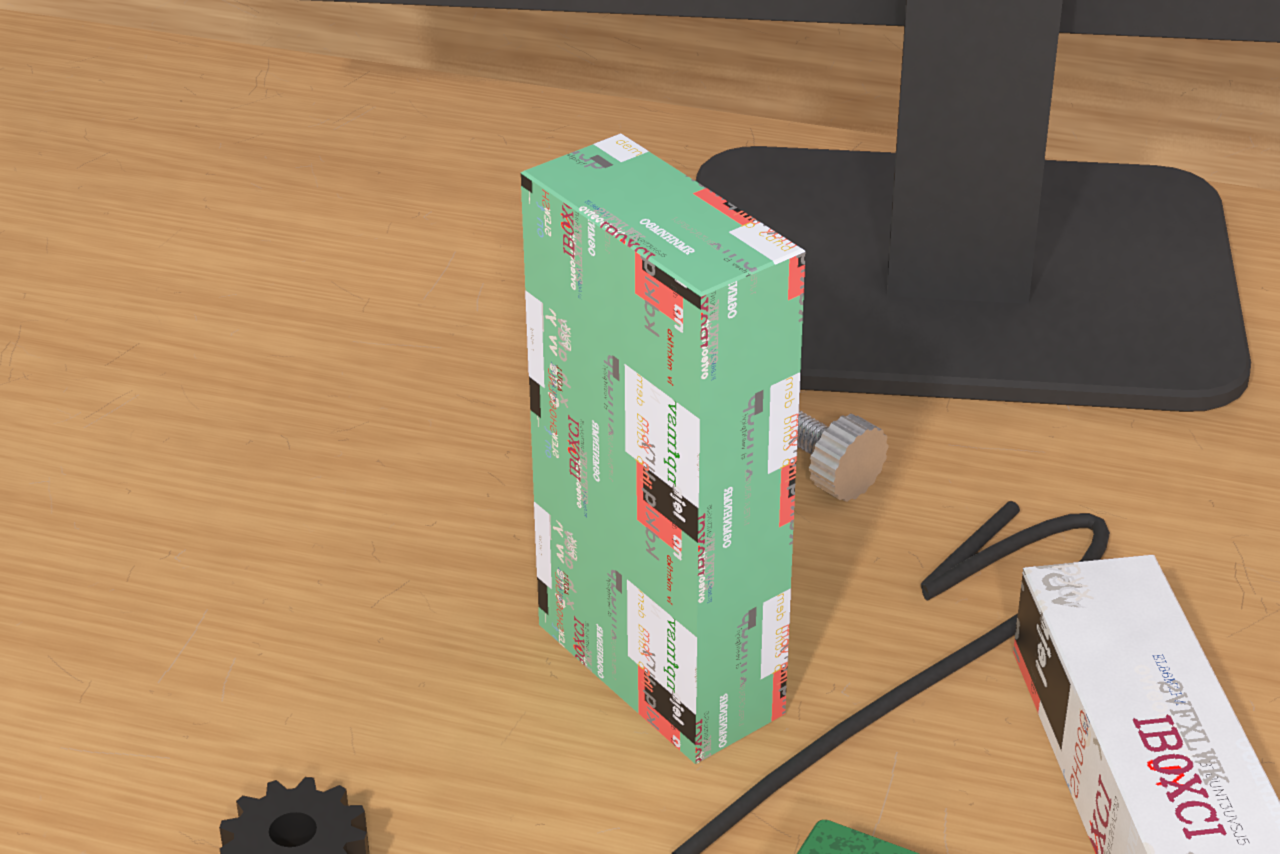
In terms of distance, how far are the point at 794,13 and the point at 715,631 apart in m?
0.28

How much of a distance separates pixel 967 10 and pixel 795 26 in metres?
0.35

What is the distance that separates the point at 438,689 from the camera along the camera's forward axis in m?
0.75

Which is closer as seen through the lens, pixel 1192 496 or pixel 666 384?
pixel 666 384

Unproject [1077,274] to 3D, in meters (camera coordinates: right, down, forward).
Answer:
(0.173, -0.060, 0.923)

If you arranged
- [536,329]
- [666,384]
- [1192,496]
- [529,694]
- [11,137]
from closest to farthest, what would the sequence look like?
[666,384]
[536,329]
[529,694]
[1192,496]
[11,137]

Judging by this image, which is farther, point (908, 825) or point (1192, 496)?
point (1192, 496)

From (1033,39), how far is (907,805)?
29.5 centimetres

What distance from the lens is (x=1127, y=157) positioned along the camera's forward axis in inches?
46.08

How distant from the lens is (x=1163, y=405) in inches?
33.95

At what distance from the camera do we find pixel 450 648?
0.76 metres

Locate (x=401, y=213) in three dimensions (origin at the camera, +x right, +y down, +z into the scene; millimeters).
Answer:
(-101, -90, 983)

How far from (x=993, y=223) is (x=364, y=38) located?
491 mm

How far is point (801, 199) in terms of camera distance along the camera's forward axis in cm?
97.1

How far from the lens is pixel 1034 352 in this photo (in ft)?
2.89

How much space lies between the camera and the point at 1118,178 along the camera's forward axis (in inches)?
38.72

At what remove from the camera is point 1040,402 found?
0.87 meters
